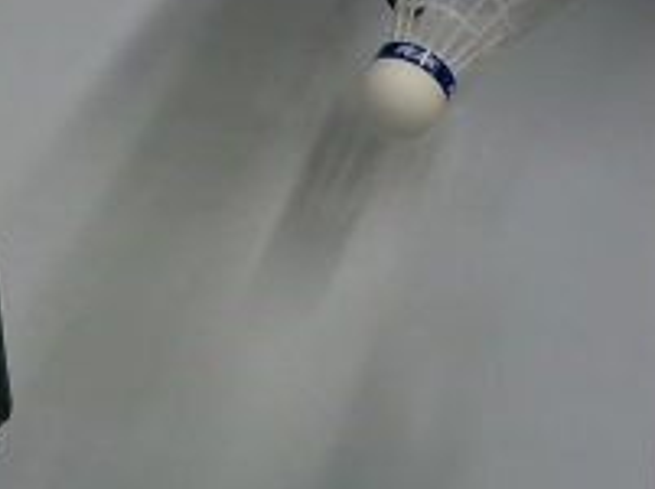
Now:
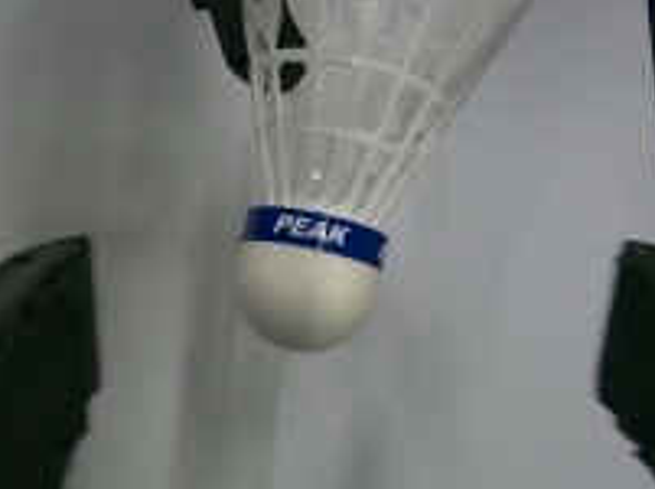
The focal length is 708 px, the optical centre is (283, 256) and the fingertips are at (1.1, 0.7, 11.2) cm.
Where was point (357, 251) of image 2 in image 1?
[439, 77]
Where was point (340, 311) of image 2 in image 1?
[421, 108]
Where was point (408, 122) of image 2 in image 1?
[486, 20]
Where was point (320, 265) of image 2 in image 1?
[416, 75]
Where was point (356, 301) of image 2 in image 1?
[431, 106]
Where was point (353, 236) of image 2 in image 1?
[439, 68]
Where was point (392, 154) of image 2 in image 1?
[471, 35]
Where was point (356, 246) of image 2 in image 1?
[439, 74]
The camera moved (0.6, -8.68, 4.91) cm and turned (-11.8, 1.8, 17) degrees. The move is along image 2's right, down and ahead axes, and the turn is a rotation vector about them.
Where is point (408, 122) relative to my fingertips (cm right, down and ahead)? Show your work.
Same point in image 1: (486, 20)
Lens distortion: small
Without the rotation = (486, 20) rotated by (11.8, -1.8, -17) degrees = (374, -205)
Shift in y = -205 - 122 = -327 px
Pixels from centre = -205 - 256 = -461 px
Depth = (focal length · move down - pixels from centre · move ahead) / shift = (708 · (-8.68) - (-461) · 4.91) / (-327) = (-6145.44 - (-2263.51)) / (-327) = -3881.93 / (-327) = 11.9 cm
Right of the camera = (x - centre x) · depth / focal length = (408 - 283) · 11.9 / 708 = 2.1 cm
Down from the camera = (y - centre y) · depth / focal length = (122 - 256) · 11.9 / 708 = -2.3 cm
From the fingertips = (right, down, depth) - fingertips = (2.1, -2.3, 11.9) - (1.1, 0.7, 11.2) = (1.0, -3.0, 0.7) cm
Between the fingers? no
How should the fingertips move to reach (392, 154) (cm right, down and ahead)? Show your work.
Same point in image 1: (471, 35)
Lens distortion: small
Without the rotation = (471, 35) rotated by (11.8, -1.8, -17) degrees = (363, -183)
Shift in y = -183 - 154 = -337 px
Pixels from centre = -183 - 256 = -439 px
Depth = (focal length · move down - pixels from centre · move ahead) / shift = (708 · (-8.68) - (-439) · 4.91) / (-337) = (-6145.44 - (-2155.49)) / (-337) = -3989.95 / (-337) = 11.8 cm
Right of the camera = (x - centre x) · depth / focal length = (392 - 283) · 11.8 / 708 = 1.8 cm
Down from the camera = (y - centre y) · depth / focal length = (154 - 256) · 11.8 / 708 = -1.7 cm
From the fingertips = (right, down, depth) - fingertips = (1.8, -1.7, 11.8) - (1.1, 0.7, 11.2) = (0.7, -2.4, 0.6) cm
Between the fingers? no
